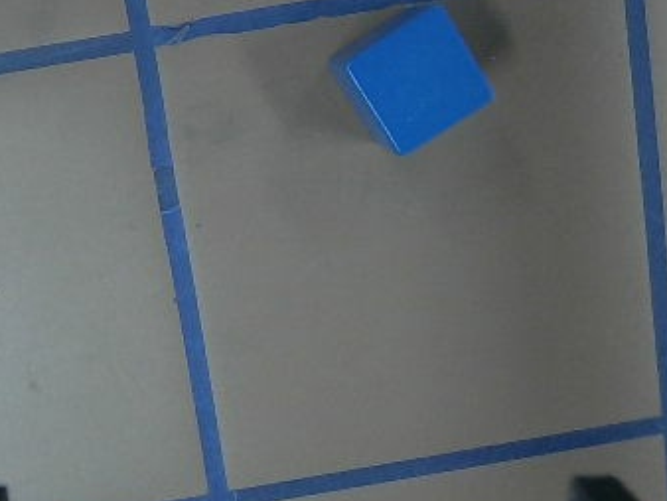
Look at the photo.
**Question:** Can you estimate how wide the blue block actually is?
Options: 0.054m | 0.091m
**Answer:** 0.054m

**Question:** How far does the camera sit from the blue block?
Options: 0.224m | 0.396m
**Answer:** 0.396m

